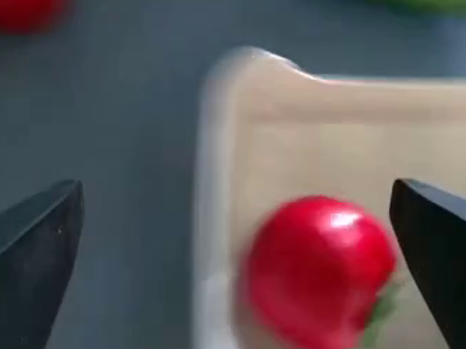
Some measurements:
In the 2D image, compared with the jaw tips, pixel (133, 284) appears lower.
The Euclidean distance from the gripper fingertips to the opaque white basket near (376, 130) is 0.192m.
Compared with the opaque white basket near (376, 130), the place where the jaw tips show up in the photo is lower.
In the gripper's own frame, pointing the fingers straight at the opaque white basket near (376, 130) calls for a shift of 0.093m to the right and 0.041m down.
